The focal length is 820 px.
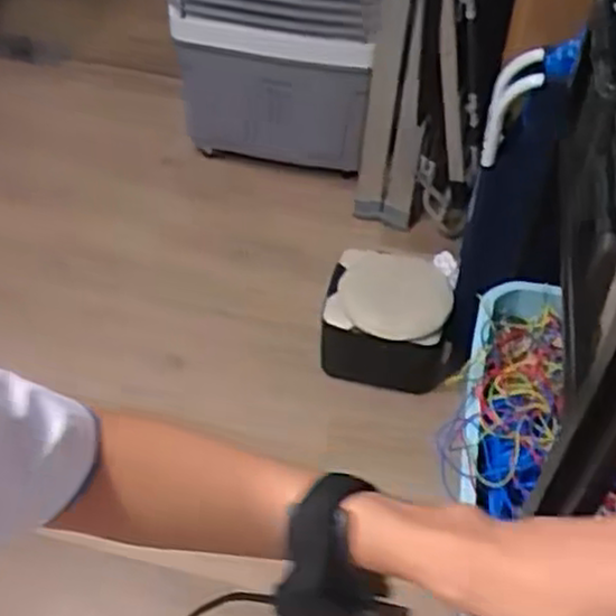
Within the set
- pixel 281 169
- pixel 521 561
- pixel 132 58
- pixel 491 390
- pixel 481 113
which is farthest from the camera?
pixel 132 58

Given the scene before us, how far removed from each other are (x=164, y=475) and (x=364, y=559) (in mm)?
116

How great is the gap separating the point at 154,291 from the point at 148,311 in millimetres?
60

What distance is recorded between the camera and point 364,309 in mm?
1825

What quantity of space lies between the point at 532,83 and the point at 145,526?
4.002ft

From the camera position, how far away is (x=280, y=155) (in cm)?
227.1

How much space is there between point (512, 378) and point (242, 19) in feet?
3.96

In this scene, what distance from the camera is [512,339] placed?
4.926ft

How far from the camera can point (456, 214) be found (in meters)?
2.23

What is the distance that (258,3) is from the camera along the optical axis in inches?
80.17

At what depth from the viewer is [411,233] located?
2281mm

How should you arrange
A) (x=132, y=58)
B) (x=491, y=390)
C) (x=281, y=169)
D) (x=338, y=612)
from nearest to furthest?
(x=338, y=612) < (x=491, y=390) < (x=281, y=169) < (x=132, y=58)

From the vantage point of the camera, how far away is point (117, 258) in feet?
7.43

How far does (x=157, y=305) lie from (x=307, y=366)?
0.51m

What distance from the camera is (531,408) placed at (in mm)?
1300

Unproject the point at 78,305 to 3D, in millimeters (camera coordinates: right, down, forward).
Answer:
(-658, -8, 2336)

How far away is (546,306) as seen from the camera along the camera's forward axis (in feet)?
4.98

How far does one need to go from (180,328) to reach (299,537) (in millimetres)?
1807

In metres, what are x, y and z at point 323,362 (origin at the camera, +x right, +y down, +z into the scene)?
(0.035, 0.127, 1.895)

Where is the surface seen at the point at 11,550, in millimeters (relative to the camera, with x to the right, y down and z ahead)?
(-587, 480, 1596)

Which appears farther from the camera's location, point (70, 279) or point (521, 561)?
point (70, 279)

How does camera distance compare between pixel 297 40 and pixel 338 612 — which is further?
pixel 297 40

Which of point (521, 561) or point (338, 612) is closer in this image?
point (521, 561)
